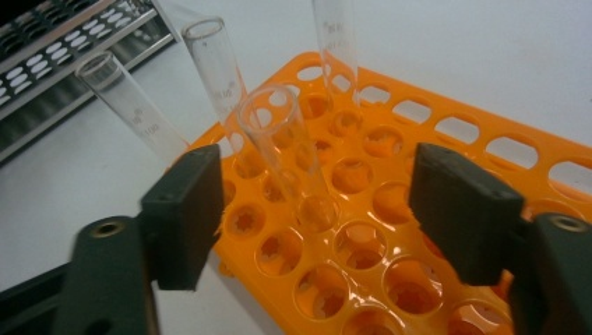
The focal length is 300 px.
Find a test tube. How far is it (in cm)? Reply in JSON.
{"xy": [101, 73], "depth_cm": 10.8}
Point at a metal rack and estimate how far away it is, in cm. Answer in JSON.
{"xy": [66, 30], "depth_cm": 28.2}
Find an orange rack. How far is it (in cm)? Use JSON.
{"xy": [358, 278], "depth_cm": 10.7}
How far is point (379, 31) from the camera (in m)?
0.27
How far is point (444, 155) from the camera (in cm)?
8.5
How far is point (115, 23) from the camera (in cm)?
31.7
